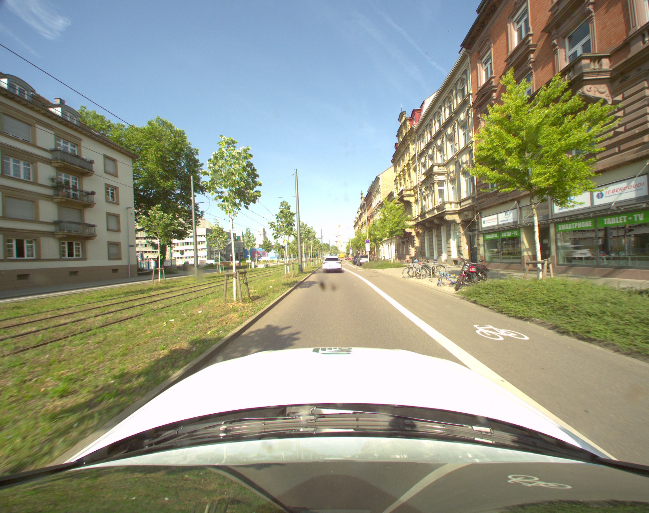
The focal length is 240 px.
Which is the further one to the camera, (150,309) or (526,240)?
(526,240)

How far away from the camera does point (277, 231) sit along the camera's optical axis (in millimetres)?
18136

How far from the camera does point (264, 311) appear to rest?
6.59 meters

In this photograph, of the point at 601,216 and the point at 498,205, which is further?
the point at 498,205

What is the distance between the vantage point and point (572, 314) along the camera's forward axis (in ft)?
15.5

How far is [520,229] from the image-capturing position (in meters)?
14.1

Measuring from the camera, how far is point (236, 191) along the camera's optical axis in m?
7.59

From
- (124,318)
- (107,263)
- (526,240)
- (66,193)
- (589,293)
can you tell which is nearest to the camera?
(589,293)

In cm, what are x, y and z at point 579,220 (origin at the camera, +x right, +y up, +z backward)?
(1109, 150, -1077)

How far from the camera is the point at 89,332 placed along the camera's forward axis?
18.2 feet

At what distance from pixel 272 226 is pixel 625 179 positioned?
17.5m

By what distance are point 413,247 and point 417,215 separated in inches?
315

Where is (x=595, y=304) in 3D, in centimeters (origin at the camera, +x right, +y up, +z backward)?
(505, -93, -461)

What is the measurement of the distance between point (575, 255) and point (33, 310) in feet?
74.7

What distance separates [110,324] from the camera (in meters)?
6.44

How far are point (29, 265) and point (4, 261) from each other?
1.54 meters

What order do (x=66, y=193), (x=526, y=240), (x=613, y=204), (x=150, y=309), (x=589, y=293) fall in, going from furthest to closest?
1. (x=66, y=193)
2. (x=526, y=240)
3. (x=613, y=204)
4. (x=150, y=309)
5. (x=589, y=293)

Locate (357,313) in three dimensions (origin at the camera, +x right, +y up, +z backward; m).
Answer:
(0.74, -1.52, -6.42)

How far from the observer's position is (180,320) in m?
6.34

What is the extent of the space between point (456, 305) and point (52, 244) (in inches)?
1244

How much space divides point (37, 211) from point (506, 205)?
36.0m

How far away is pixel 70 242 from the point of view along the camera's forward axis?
905 inches

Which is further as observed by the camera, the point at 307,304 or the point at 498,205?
the point at 498,205
